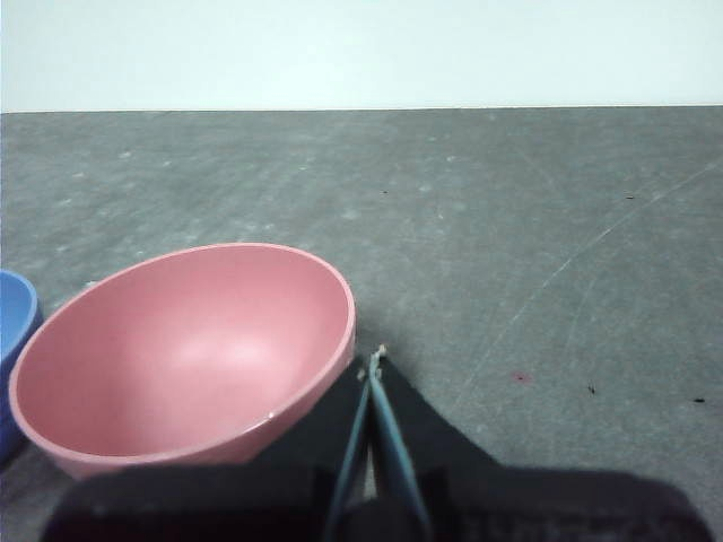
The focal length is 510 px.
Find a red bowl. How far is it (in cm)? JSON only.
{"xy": [186, 351], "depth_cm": 30.3}
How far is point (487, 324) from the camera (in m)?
0.334
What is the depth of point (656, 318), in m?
0.324
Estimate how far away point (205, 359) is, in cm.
30.5
